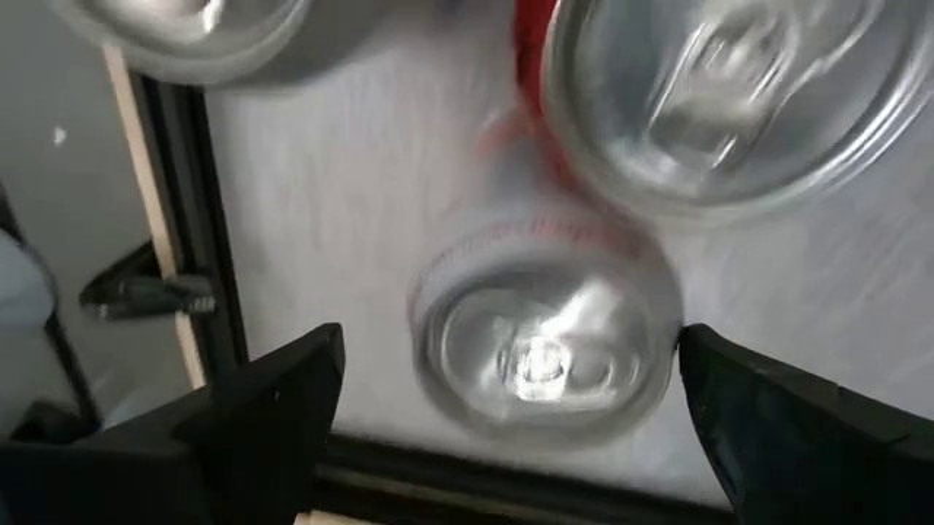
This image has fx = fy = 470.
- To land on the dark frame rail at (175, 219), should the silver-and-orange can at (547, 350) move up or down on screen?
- up
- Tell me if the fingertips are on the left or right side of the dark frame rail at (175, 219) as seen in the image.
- right
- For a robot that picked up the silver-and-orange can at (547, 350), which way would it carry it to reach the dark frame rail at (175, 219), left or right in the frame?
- left
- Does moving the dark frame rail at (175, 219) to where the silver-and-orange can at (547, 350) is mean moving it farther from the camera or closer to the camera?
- closer
